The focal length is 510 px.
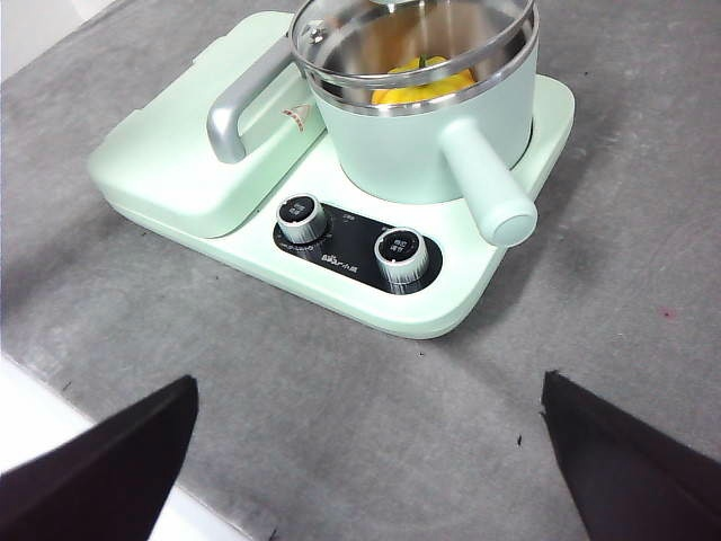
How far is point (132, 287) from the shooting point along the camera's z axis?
45.4 centimetres

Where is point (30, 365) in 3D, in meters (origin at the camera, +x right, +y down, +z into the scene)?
(-0.282, 0.081, 0.425)

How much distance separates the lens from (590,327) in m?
0.343

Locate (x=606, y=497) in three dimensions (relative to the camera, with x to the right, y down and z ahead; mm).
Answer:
(44, 43, 95)

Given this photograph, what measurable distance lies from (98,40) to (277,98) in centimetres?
55.5

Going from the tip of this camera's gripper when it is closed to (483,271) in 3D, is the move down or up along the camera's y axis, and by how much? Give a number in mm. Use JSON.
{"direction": "up", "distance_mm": 28}

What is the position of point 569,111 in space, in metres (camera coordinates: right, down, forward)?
(0.154, -0.122, 0.392)

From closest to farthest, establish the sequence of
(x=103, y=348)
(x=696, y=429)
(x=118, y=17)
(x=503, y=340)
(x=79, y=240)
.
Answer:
(x=696, y=429)
(x=503, y=340)
(x=103, y=348)
(x=79, y=240)
(x=118, y=17)

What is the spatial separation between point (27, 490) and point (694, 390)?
33.9cm

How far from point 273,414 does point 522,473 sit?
0.547 ft

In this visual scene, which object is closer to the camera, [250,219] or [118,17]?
[250,219]

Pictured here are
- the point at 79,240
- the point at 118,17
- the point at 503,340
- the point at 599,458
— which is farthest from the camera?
the point at 118,17

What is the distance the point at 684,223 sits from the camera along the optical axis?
0.375 metres

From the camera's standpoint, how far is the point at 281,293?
1.365ft

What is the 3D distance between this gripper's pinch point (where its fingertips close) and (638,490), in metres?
0.058

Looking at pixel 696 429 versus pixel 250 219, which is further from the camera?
pixel 250 219

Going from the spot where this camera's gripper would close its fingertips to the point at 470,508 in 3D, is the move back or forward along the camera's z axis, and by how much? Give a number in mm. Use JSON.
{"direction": "forward", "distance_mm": 170}

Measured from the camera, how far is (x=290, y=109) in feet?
1.347

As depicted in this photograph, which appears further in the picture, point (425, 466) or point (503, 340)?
point (503, 340)

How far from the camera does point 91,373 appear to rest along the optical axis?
1.336ft

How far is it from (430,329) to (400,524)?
0.114 m

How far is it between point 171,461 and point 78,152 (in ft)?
1.997

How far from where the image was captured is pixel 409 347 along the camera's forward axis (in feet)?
1.186

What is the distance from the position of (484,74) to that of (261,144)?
180 mm

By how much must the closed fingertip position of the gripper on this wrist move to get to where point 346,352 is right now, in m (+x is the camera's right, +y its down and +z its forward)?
(-0.018, 0.031, 0.247)

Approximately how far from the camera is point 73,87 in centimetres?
70.6

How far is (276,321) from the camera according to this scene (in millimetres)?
400
